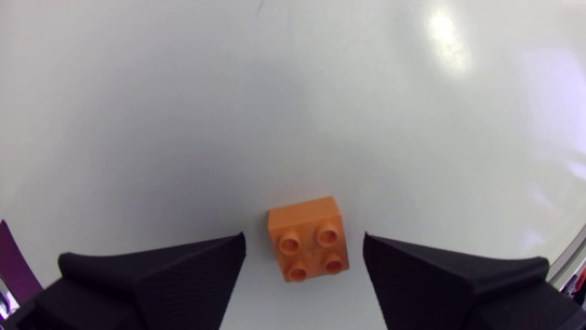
- the orange brick at x=308, y=238_width: 0.031 m
- lens-to-orange brick at x=308, y=238 distance: 0.102 m
